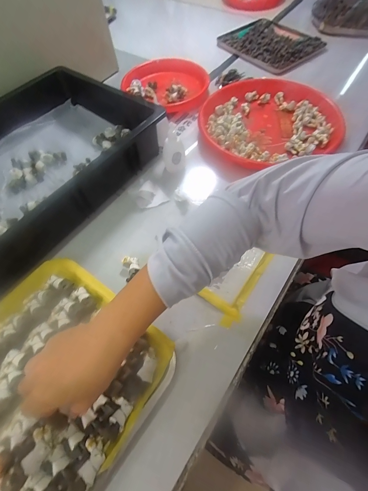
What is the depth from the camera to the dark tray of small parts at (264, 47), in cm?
72.7
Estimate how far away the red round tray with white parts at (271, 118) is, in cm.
53.7
